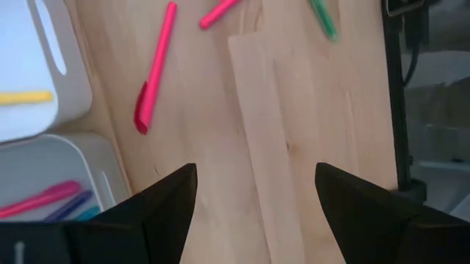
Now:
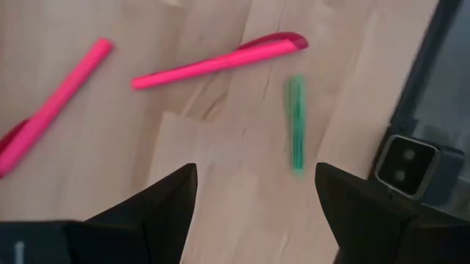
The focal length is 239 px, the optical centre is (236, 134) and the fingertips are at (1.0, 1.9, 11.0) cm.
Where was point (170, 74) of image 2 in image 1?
[222, 6]
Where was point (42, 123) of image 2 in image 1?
[155, 82]
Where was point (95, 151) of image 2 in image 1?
[196, 89]
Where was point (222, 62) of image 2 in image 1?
out of view
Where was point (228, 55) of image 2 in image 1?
out of view
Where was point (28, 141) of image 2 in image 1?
[153, 97]
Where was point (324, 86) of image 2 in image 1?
out of view
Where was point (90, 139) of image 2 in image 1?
[189, 81]
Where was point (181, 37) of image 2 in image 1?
out of view
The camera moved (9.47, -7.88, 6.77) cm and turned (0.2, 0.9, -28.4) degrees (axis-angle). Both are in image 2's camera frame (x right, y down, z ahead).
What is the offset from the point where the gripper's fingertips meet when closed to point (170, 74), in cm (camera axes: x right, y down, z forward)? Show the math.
Same point in image 1: (222, 6)
Lens distortion: small
Without the rotation = (222, 6) rotated by (-0.2, -0.9, 28.4) degrees = (281, 15)
Parallax in x = 281 - 170 = 111 px
Pixels from centre = 281 - 236 = 45 px
Depth = (focal length × move right - pixels from centre × move ahead) / parallax = (239 × 9.47 - 45 × 6.77) / 111 = (2263.33 - 304.65) / 111 = 1958.68 / 111 = 17.6 cm
Right of the camera = (x - centre x) × depth / focal length = (170 - 236) × 17.6 / 239 = -4.9 cm
Down from the camera = (y - centre y) × depth / focal length = (74 - 134) × 17.6 / 239 = -4.4 cm
From the fingertips = (right, down, depth) - fingertips = (-4.9, -4.4, 17.6) - (1.0, 1.9, 11.0) = (-5.9, -6.3, 6.6) cm
Between the fingers? no
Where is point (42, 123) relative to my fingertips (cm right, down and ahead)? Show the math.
Same point in image 1: (155, 82)
Lens distortion: small
Without the rotation = (155, 82) rotated by (-0.2, -0.9, 28.4) degrees = (186, 49)
Parallax in x = 186 - 42 = 144 px
Pixels from centre = 186 - 236 = -50 px
Depth = (focal length × move right - pixels from centre × move ahead) / parallax = (239 × 9.47 - (-50) × 6.77) / 144 = (2263.33 - (-338.5)) / 144 = 2601.83 / 144 = 18.1 cm
Right of the camera ≈ -14.9 cm
Down from the camera ≈ -0.8 cm
From the fingertips = (right, down, depth) - fingertips = (-14.9, -0.8, 18.1) - (1.0, 1.9, 11.0) = (-15.9, -2.7, 7.1) cm
Between the fingers? no
